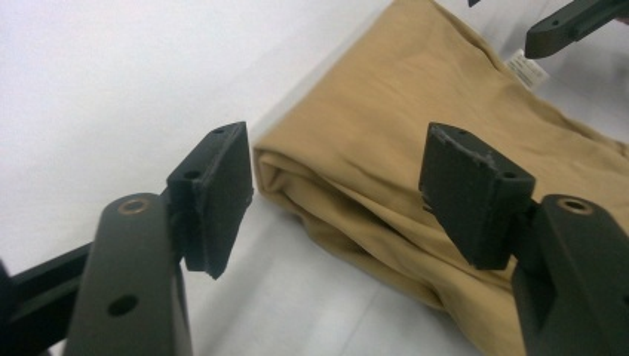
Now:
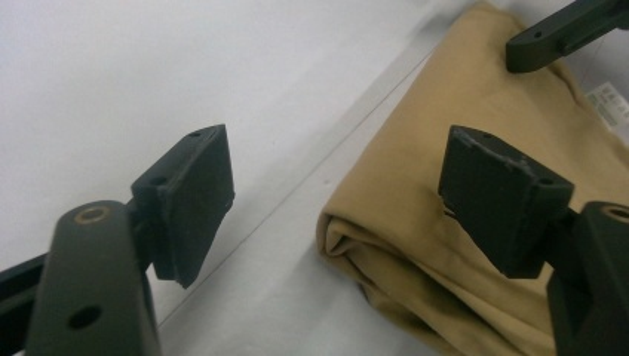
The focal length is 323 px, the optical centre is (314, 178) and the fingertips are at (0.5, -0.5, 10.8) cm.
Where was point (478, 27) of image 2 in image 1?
[403, 13]
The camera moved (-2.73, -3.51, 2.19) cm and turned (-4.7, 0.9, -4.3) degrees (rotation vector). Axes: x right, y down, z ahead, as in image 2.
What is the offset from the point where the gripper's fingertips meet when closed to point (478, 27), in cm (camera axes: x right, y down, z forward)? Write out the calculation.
Match in image 1: (403, 13)
Lens distortion: small
Corrected for the turn = (403, 13) rotated by (4.7, -0.9, 4.3) degrees = (415, -14)
Shift in x = 415 - 478 = -63 px
Pixels from centre = 415 - 314 = 101 px
Depth = (focal length × move right - pixels from centre × move ahead) / shift = (323 × (-2.73) - 101 × 2.19) / (-63) = (-881.79 - 221.19) / (-63) = -1102.98 / (-63) = 17.5 cm
Right of the camera ≈ 9.0 cm
Down from the camera ≈ -8.3 cm
From the fingertips = (right, down, depth) - fingertips = (9.0, -8.3, 17.5) - (0.5, -0.5, 10.8) = (8.5, -7.8, 6.7) cm
Between the fingers? no
